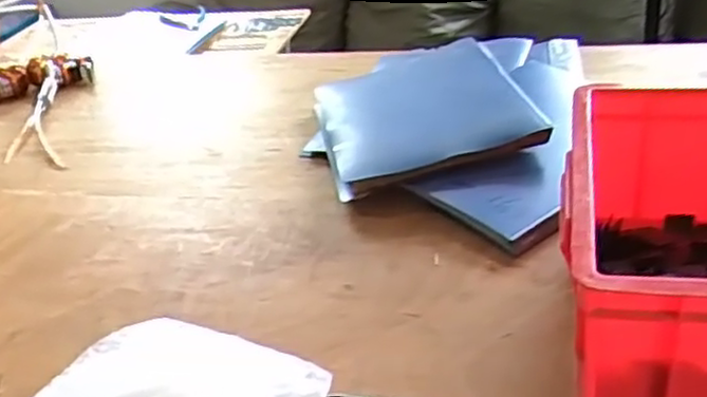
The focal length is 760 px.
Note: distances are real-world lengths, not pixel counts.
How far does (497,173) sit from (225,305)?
0.300m

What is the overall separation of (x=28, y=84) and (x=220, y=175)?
483 millimetres

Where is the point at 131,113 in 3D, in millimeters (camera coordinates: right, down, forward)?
(-331, -127, 1128)

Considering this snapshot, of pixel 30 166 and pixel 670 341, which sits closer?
pixel 670 341

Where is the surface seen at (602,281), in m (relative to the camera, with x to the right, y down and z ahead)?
(0.144, 0.048, 0.437)

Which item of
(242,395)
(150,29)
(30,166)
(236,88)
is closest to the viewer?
(242,395)

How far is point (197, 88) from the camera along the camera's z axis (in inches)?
47.95

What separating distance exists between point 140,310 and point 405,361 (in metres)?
0.268

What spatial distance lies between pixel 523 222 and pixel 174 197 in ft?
1.339

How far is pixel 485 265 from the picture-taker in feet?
2.257

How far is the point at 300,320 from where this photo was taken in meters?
0.664

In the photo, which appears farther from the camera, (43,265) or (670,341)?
(43,265)

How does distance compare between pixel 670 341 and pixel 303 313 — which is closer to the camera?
pixel 670 341

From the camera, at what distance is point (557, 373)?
561 mm

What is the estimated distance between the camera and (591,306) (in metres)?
0.447

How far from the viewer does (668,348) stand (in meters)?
0.453

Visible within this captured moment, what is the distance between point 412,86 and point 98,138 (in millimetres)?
441

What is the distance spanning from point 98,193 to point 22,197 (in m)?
0.095

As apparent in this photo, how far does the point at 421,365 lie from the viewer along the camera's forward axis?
0.592 m

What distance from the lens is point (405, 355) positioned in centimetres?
60.6

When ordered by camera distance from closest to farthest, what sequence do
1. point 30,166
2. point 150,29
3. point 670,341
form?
point 670,341 < point 30,166 < point 150,29

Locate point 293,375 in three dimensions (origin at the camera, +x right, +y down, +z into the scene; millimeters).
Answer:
(-44, 130, 554)

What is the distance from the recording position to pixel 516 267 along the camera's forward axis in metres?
0.677
